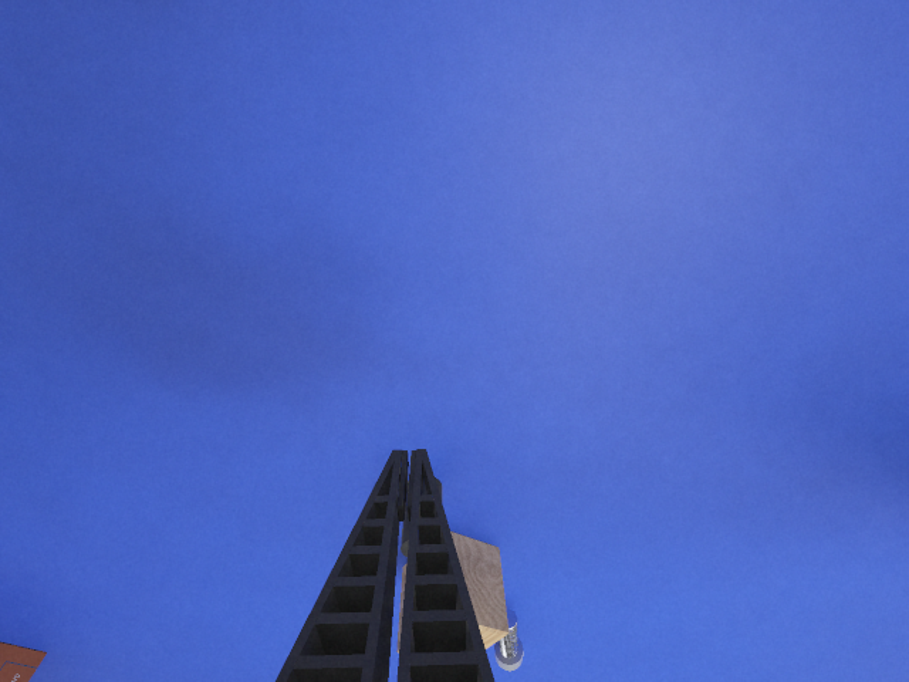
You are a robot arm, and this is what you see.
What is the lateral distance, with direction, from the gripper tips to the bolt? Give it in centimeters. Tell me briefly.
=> Maybe 4.8 centimetres right.
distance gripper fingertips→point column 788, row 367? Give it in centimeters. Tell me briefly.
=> I'd put it at 15.1 centimetres.
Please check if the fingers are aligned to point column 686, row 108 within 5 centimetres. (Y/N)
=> N
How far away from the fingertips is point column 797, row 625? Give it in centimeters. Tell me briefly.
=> It's 34.5 centimetres.
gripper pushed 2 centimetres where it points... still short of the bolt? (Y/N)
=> Y
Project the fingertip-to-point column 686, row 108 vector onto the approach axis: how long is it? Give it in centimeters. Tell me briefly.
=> About 4.6 centimetres along the axis.
